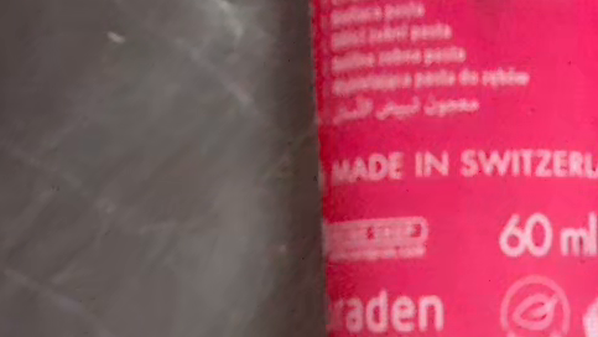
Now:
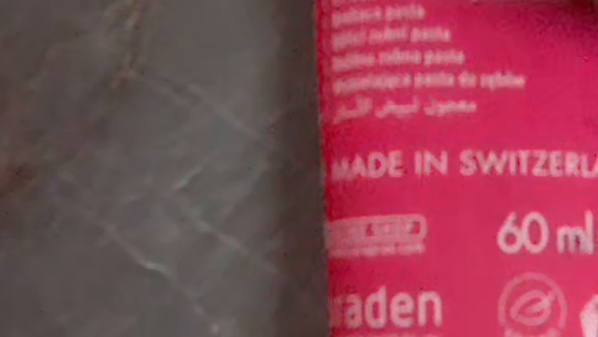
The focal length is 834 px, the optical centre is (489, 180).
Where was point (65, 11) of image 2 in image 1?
out of view
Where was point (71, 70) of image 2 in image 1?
out of view
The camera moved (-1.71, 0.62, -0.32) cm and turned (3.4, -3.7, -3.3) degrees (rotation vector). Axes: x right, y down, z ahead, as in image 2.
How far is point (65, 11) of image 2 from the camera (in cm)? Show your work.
Same point in image 1: out of view, so can't triangulate
Depth by eye ≈ 10.3 cm
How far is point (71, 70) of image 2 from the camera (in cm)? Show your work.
Same point in image 1: out of view, so can't triangulate
Depth by eye ≈ 10.2 cm
